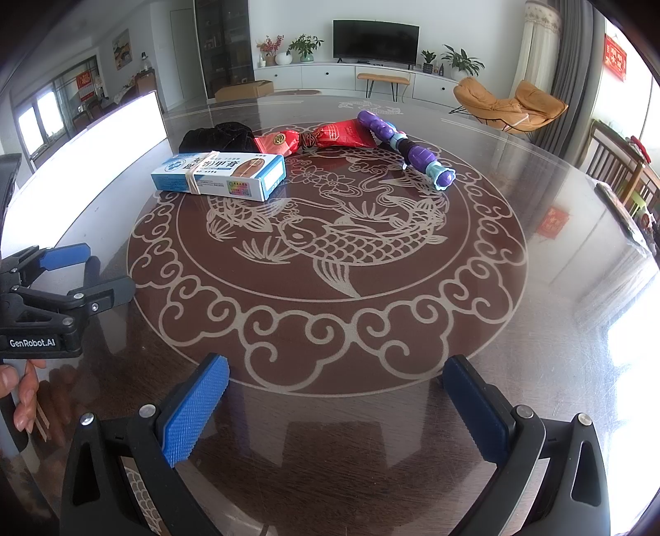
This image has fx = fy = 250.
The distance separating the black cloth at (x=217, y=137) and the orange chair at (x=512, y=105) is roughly 1.816 m.
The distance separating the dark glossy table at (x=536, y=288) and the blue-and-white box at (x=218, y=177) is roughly 0.211 m.
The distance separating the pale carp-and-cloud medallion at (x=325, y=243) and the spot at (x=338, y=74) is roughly 2.718 m.
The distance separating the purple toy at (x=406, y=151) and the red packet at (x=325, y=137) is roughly 0.067 m.
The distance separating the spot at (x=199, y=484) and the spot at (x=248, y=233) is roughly 0.127 m.
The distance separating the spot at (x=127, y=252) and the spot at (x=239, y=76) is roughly 3.266 m.
